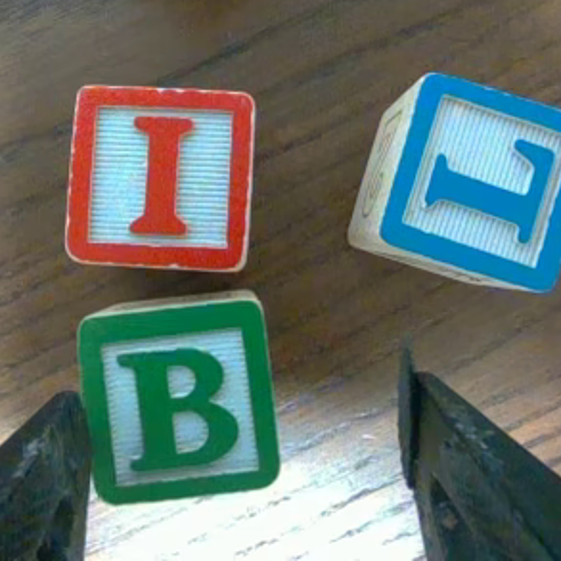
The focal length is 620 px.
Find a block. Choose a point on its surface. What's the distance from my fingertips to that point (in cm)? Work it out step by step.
Where the fingertips would meet: pixel (230, 441), depth: about 9.5 cm
Block: pixel (470, 198), depth: about 10.0 cm
Ahead = object depth - fingertip depth = 10.0 - 9.5 = 0.5 cm
Right of the fingertips: about 3.9 cm
Down from the fingertips: about -3.7 cm
Distance = sqrt(ahead^2 + right^2 + down^2) = sqrt(0.5^2 + 3.9^2 + (-3.7)^2) = 5.4 cm
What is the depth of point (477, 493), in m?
0.07
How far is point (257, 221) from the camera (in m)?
0.13
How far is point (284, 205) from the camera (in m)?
0.13
